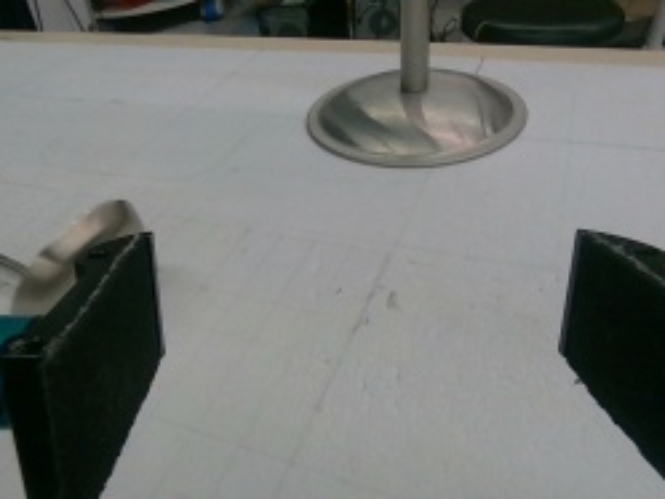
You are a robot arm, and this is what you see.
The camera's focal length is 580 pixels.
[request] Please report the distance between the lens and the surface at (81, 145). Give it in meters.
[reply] 0.409 meters
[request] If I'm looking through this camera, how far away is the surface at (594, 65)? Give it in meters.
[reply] 0.441 meters
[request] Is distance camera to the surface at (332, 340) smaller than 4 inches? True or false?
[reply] False
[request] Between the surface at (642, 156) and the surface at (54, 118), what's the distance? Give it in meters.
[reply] 0.418 meters
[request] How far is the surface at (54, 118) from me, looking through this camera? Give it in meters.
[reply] 0.453 meters
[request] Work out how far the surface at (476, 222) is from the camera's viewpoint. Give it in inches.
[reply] 11.7 inches
